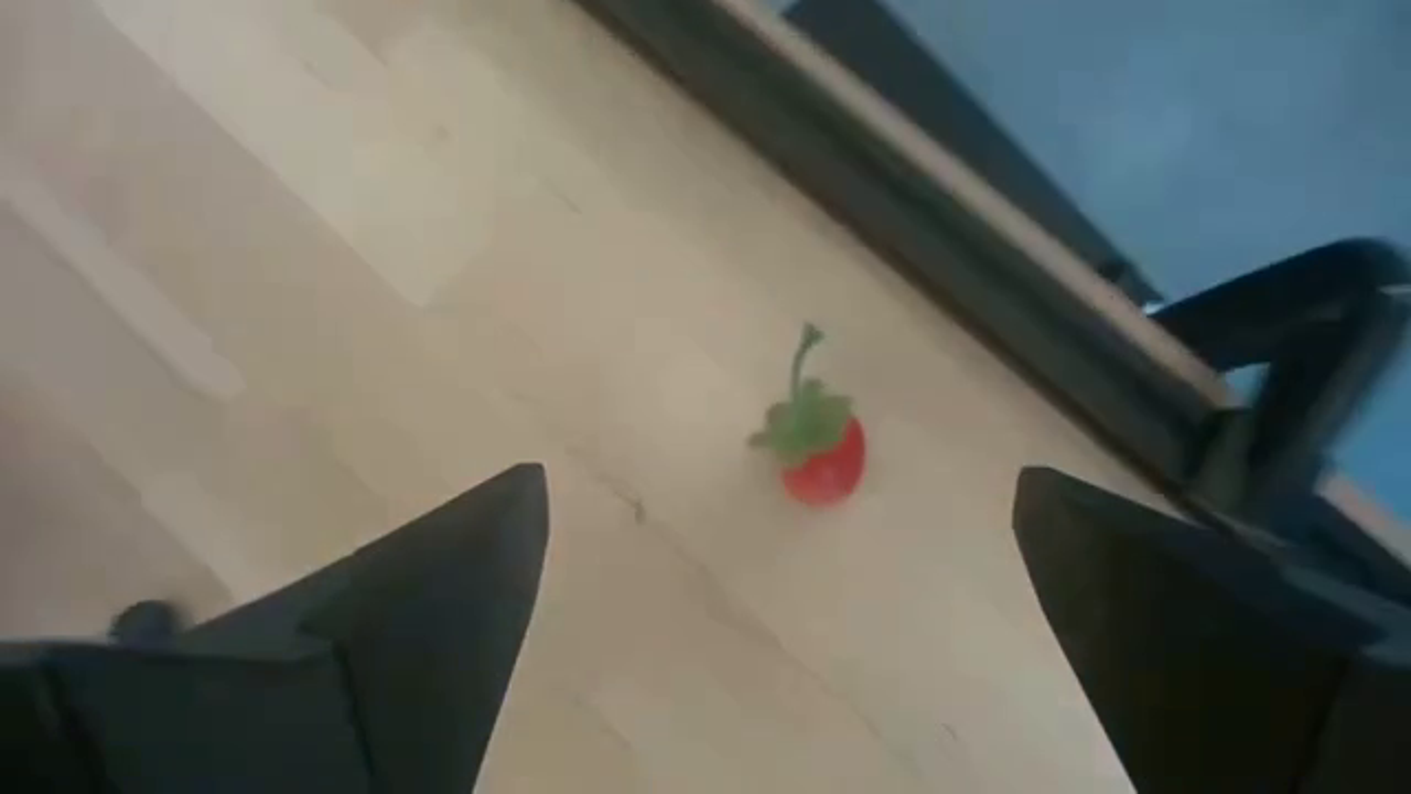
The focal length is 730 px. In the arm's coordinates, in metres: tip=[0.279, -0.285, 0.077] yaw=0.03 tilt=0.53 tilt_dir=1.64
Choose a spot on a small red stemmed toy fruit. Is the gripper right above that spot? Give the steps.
Small red stemmed toy fruit: pixel (821, 457)
Where the gripper would land: (751, 522)
Offset right in the image ≈ 0.017 m
Offset up in the image ≈ 0.015 m
Image right, in the arm's axes = (cos(yaw), sin(yaw)) = (cos(0.03), sin(0.03)) = (1.000, 0.030)
Image up, in the arm's axes = (-sin(yaw), cos(yaw)) = (-0.030, 1.000)
Move = offset right · image right + offset up · image up = 0.017 · (1.000, 0.030) + 0.015 · (-0.030, 1.000) = (0.017, 0.016) m
Target = tip + move = (0.279, -0.285) + (0.017, 0.016) = (0.296, -0.269) m
Length of the move = √(0.017² + 0.016²) = 0.023 m
Lined up (within 0.02 m)? 0.023 ≥ 0.02, so no
